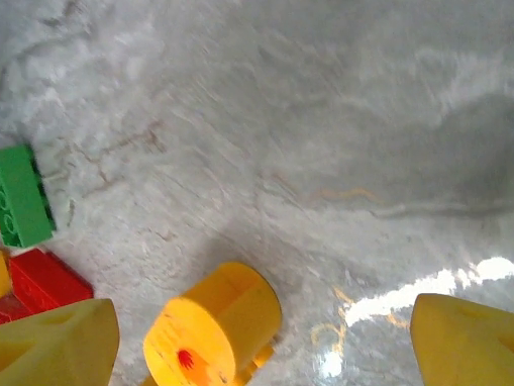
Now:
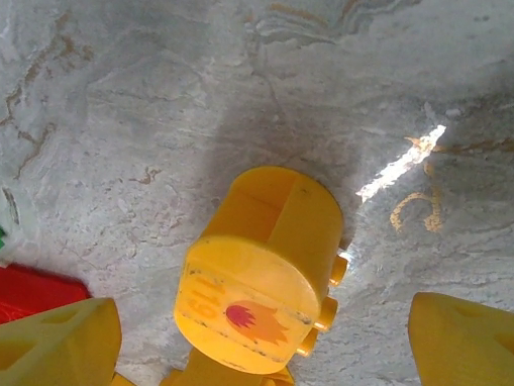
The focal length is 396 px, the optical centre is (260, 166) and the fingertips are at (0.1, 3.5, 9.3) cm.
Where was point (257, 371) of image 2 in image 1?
out of view
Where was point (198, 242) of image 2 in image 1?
[177, 298]
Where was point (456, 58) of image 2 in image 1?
[368, 250]
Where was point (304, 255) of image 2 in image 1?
[238, 335]
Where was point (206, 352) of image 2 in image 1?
[156, 379]
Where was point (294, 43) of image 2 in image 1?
[281, 200]
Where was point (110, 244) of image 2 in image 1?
[124, 269]
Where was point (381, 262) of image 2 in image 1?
[298, 363]
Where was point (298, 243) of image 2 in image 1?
[237, 325]
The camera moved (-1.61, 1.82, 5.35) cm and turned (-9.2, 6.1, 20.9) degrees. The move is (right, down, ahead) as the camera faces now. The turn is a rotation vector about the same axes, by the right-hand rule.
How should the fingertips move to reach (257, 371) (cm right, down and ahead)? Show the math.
Same point in image 1: out of view, so can't triangulate
Depth by eye: about 12.4 cm
Right of the camera = (x - centre x) * depth / focal length = (257 - 260) * 12.4 / 396 = -0.1 cm
Down from the camera = (y - centre y) * depth / focal length = (371 - 166) * 12.4 / 396 = 6.4 cm
From the fingertips = (right, down, depth) - fingertips = (-0.1, 6.4, 12.4) - (0.1, 3.5, 9.3) = (-0.2, 2.9, 3.1) cm
Between the fingers? no
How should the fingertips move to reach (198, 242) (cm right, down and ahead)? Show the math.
Same point in image 1: (177, 298)
Lens distortion: small
Without the rotation = (177, 298) rotated by (9.2, -6.1, -20.9) degrees = (178, 261)
Parallax in x = 178 - 198 = -20 px
Pixels from centre = 178 - 260 = -82 px
Depth = (focal length * move right - pixels from centre * move ahead) / parallax = (396 * (-1.61) - (-82) * 5.35) / (-20) = (-637.56 - (-438.7)) / (-20) = -198.86 / (-20) = 9.9 cm
Right of the camera = (x - centre x) * depth / focal length = (198 - 260) * 9.9 / 396 = -1.6 cm
Down from the camera = (y - centre y) * depth / focal length = (242 - 166) * 9.9 / 396 = 1.9 cm
From the fingertips = (right, down, depth) - fingertips = (-1.6, 1.9, 9.9) - (0.1, 3.5, 9.3) = (-1.7, -1.6, 0.6) cm
Between the fingers? maybe
